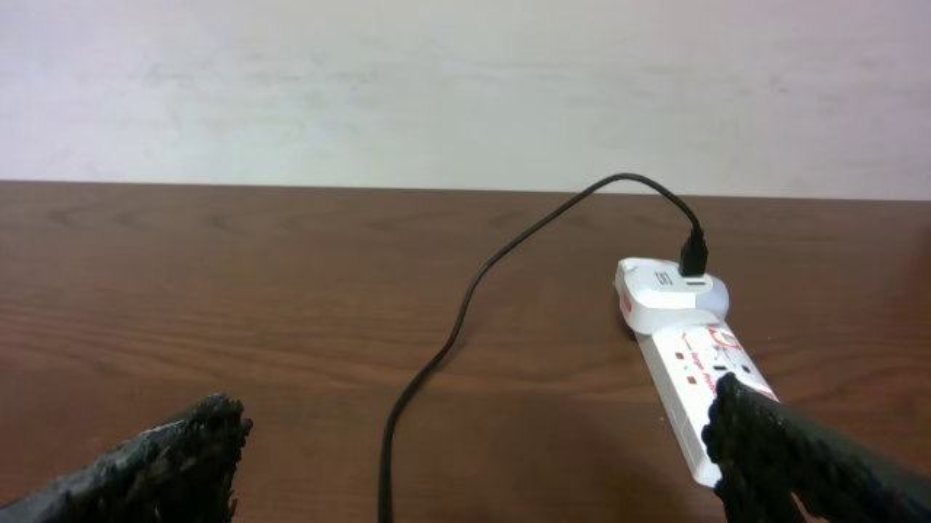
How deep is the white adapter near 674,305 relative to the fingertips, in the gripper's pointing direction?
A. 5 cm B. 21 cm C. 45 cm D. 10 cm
B. 21 cm
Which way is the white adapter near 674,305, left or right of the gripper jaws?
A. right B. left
A. right
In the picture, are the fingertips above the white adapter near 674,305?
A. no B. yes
A. no
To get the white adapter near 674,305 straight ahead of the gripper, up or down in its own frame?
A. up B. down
B. down
